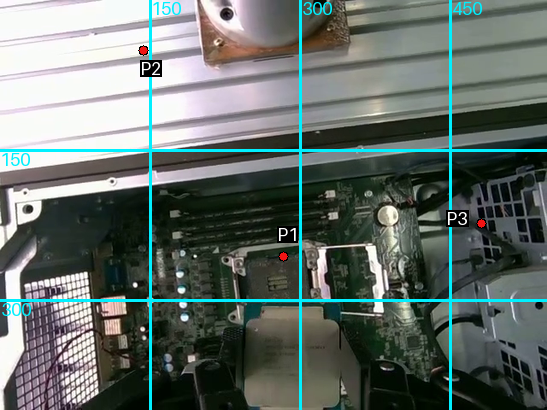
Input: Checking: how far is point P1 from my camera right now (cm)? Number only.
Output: 32.7
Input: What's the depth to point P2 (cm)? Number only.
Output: 36.9
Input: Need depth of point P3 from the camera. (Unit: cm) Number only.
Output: 33.1
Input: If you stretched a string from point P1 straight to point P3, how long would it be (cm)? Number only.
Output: 19.8
